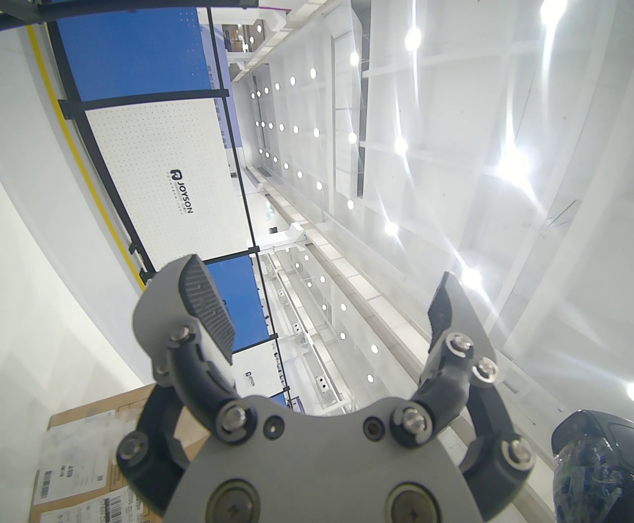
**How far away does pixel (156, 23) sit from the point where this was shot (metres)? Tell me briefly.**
Pixel (156, 23) lies at roughly 1.51 m from the camera.

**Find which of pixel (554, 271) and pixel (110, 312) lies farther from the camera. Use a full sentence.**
In this photo, of pixel (554, 271) and pixel (110, 312), the more distant one is pixel (554, 271).

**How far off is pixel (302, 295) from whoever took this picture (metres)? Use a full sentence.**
The distance between the camera and pixel (302, 295) comes out to 8.09 m.

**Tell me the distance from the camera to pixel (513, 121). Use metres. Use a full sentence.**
From the viewpoint of this photo, pixel (513, 121) is 3.05 m away.

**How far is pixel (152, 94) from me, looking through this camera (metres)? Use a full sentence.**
The estimated depth of pixel (152, 94) from the camera is 1.70 m.

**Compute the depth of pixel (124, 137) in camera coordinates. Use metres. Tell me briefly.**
The depth of pixel (124, 137) is 1.74 m.

